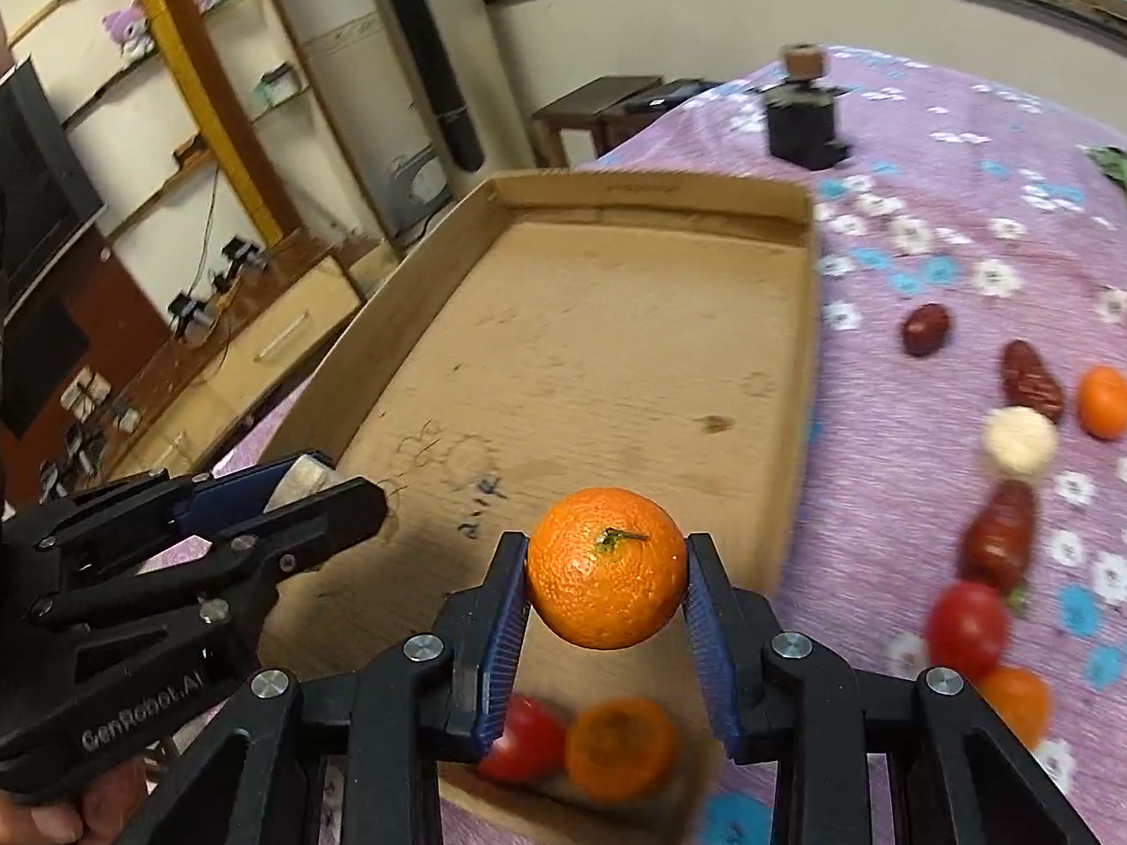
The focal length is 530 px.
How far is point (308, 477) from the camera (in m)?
0.14
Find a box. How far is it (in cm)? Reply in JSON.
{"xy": [595, 326], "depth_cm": 25.7}
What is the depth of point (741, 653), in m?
0.08
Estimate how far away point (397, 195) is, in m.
1.92
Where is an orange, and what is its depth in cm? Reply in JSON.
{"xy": [605, 554], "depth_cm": 10.1}
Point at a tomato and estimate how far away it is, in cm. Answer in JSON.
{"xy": [529, 750], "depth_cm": 12.2}
